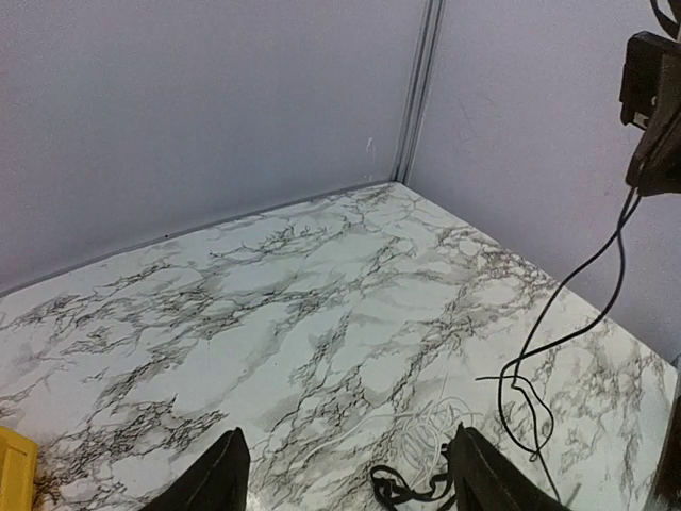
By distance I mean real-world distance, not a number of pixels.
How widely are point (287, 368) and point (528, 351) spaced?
0.998 feet

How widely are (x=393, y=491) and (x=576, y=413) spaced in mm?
245

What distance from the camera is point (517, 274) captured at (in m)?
0.56

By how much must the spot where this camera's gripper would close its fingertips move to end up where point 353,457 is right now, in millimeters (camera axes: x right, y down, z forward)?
(5, 122, 199)

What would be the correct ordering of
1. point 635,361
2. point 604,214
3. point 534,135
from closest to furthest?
1. point 635,361
2. point 604,214
3. point 534,135

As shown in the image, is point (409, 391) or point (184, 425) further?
point (409, 391)

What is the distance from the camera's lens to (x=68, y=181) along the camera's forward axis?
15.18 inches

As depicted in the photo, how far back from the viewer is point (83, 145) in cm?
37.7

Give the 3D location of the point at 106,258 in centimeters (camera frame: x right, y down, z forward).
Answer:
(-36.3, -0.7, 46.1)

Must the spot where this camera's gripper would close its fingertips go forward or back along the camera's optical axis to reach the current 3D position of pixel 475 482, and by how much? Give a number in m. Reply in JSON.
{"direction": "back", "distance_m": 0.020}

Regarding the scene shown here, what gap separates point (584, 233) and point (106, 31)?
31.62 inches

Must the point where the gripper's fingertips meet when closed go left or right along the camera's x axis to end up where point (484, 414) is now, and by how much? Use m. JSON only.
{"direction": "right", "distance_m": 0.145}

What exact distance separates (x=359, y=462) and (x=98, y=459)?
0.24m

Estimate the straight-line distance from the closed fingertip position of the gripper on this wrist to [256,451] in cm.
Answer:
23.6

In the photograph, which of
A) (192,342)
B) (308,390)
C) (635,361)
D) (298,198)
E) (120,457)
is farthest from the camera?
(298,198)

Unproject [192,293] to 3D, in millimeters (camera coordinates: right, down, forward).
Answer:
(-199, 39, 431)

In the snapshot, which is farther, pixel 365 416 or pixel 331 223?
pixel 331 223

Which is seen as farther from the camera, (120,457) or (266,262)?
(266,262)

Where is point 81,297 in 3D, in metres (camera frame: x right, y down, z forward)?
(-0.354, 0.046, 0.388)

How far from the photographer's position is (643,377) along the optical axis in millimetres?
391

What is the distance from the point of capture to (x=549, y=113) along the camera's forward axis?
0.54 m

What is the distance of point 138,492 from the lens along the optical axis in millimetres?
227

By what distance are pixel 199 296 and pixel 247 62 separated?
35.1 centimetres

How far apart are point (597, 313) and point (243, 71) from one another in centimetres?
69.0

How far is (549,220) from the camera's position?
600 mm

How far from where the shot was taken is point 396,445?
30.5cm

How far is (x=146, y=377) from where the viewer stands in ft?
1.05
